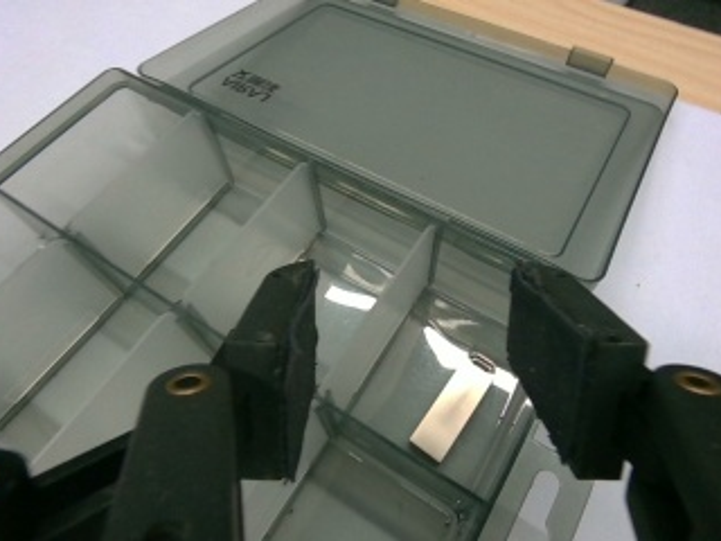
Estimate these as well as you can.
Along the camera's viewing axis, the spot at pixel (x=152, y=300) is 17.6cm out.
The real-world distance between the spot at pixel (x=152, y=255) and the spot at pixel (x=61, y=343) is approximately 4.4cm.
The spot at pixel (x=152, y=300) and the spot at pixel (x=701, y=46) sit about 32.1cm from each other.
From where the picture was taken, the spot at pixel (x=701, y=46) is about 27.5cm away.
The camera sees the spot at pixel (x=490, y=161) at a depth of 20.6cm.
